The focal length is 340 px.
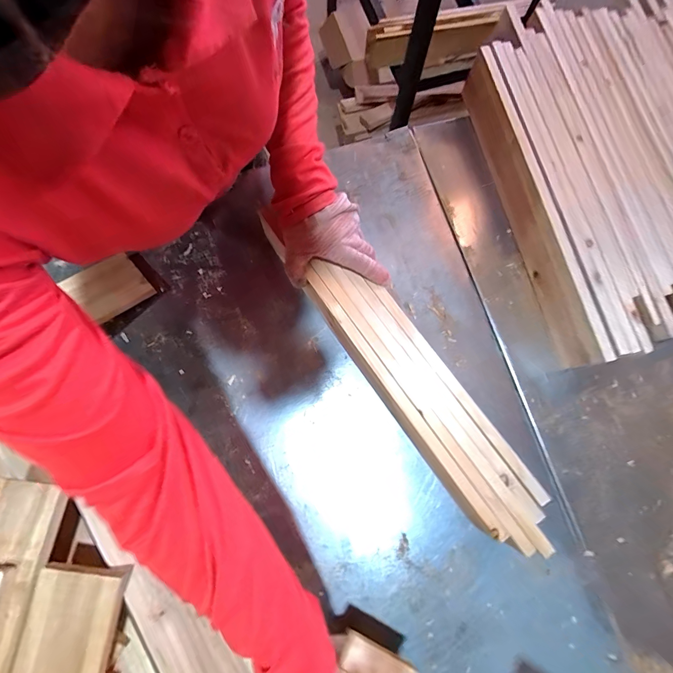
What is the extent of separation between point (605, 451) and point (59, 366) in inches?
23.53

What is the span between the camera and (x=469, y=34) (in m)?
1.22

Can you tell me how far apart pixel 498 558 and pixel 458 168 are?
1.894 ft

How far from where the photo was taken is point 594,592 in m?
0.42

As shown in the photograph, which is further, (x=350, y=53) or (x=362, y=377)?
(x=350, y=53)

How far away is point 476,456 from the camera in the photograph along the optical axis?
38.5cm

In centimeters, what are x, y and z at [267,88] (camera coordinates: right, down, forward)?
(-5.4, -19.4, 26.7)

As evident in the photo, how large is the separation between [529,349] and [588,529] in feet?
0.78

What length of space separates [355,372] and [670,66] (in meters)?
0.67

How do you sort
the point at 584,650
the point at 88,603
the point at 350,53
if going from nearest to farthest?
the point at 88,603 → the point at 584,650 → the point at 350,53

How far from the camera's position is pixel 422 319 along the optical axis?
0.50 metres

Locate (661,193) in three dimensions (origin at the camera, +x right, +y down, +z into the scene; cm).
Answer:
(45.0, -19.8, 47.3)

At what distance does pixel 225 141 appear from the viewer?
267 millimetres

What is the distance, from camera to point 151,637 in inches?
13.67

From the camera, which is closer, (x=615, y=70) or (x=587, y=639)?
(x=587, y=639)

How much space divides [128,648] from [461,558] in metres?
0.39

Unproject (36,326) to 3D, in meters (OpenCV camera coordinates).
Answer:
(-0.159, -0.006, 0.181)

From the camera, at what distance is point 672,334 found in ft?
1.39

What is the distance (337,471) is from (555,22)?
78.8cm

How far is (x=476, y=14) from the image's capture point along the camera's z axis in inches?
40.43

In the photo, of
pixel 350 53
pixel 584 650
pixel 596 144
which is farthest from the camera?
pixel 350 53

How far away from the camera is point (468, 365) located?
0.48 m

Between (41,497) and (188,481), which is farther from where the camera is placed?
(41,497)
